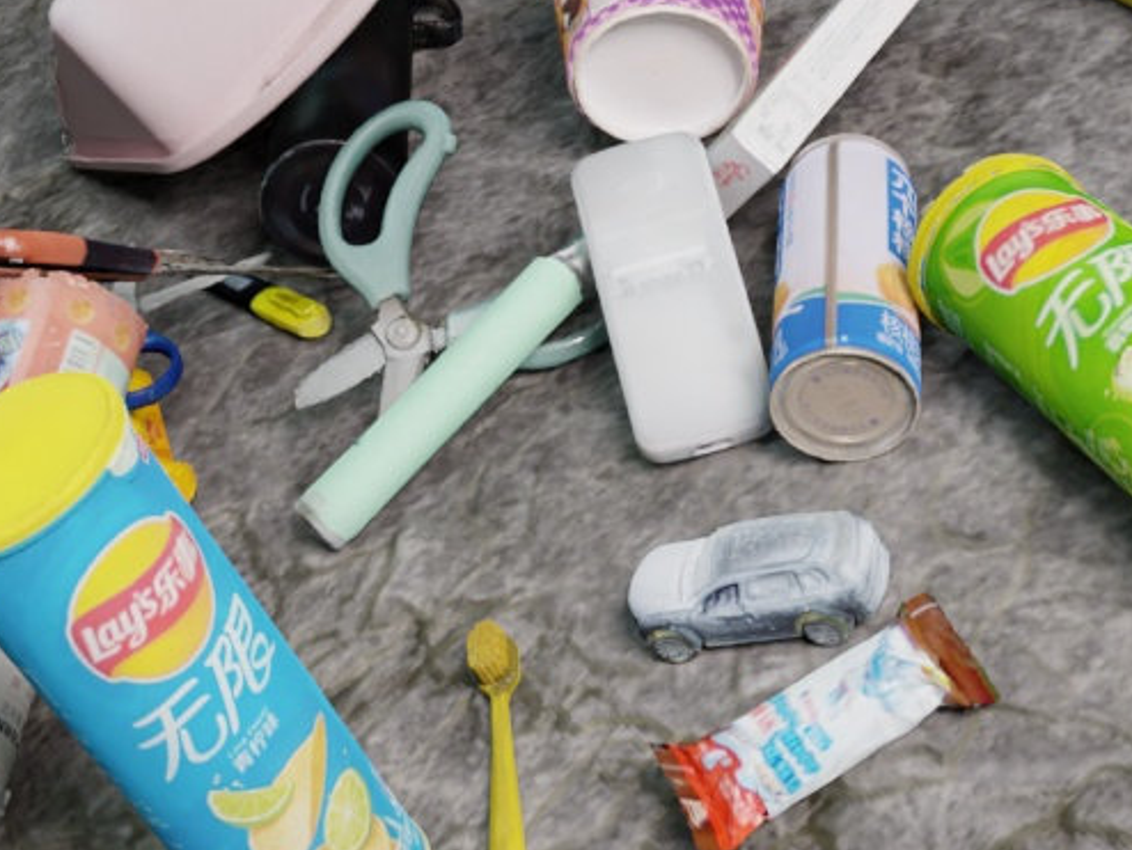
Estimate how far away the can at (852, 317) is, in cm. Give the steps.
Opposite edges: (843, 134), (843, 462)
Actual size ≈ 12.3 cm
Size in the image = 462 − 134 = 328 px
Focal length ≈ 2100 px
Distance from the camera = focal length × actual size ÷ size in the image = 2100 × 12.3 ÷ 328 = 78.8 cm
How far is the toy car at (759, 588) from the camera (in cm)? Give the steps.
Opposite edges: (627, 599), (891, 572)
Actual size ≈ 8.9 cm
Size in the image = √((891 − 627)² + (599 − 572)²) = 265 px
Distance from the camera = focal length × actual size ÷ size in the image = 2100 × 8.9 ÷ 265 = 70.5 cm
